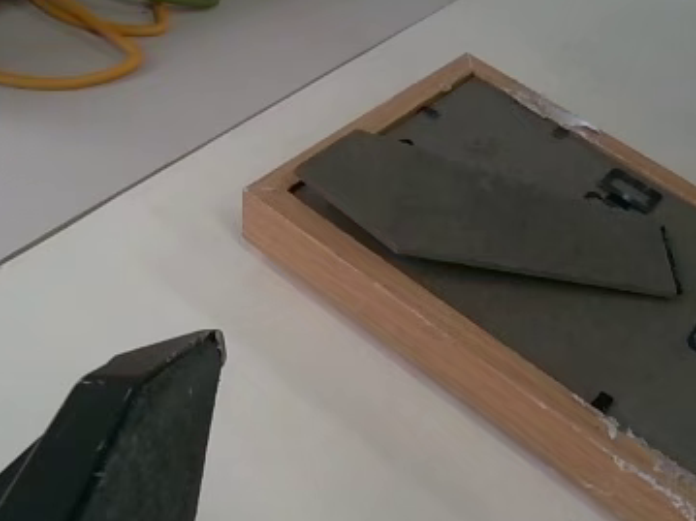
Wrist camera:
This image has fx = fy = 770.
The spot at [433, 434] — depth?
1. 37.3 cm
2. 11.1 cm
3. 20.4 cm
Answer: 3
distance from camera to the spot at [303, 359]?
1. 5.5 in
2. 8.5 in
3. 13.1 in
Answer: 2
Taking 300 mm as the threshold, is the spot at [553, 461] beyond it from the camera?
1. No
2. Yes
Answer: 1
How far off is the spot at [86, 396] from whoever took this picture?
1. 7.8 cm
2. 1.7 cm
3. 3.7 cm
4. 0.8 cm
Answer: 1
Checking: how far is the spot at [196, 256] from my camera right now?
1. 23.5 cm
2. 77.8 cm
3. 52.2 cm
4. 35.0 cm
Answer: 1
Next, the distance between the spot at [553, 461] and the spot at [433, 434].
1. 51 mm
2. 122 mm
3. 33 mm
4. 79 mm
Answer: 3
